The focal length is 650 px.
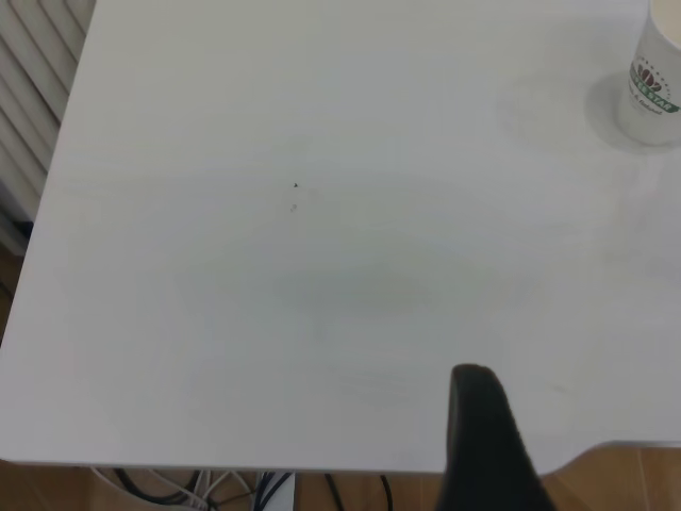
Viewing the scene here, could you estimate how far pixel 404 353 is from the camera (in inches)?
19.86

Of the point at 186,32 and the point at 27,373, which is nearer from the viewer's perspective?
the point at 27,373

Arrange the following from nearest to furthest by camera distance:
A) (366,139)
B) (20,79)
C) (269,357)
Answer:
1. (269,357)
2. (366,139)
3. (20,79)

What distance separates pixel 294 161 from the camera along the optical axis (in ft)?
1.928

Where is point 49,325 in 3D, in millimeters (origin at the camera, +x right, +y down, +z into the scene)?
(-241, 50, 531)

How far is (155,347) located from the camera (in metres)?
0.518

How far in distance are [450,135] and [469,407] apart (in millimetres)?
508

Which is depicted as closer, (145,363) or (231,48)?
(145,363)

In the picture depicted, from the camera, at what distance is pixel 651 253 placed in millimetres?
529

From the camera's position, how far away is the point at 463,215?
554 mm

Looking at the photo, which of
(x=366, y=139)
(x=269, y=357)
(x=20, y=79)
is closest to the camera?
(x=269, y=357)

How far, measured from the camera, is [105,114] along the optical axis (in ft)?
2.039

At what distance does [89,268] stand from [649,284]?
1.494 feet

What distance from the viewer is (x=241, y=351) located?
51.2 centimetres

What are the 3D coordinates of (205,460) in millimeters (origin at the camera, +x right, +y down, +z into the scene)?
(-104, 144, 478)

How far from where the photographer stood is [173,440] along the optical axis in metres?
0.486

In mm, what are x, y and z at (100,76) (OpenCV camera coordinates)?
(-241, -183, 642)

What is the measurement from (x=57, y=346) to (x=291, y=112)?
287mm

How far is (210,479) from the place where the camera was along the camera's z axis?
4.336 feet

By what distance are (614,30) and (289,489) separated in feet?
3.272

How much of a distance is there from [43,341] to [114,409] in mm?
86

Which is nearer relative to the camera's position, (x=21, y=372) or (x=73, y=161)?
(x=21, y=372)

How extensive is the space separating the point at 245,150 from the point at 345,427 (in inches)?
10.52
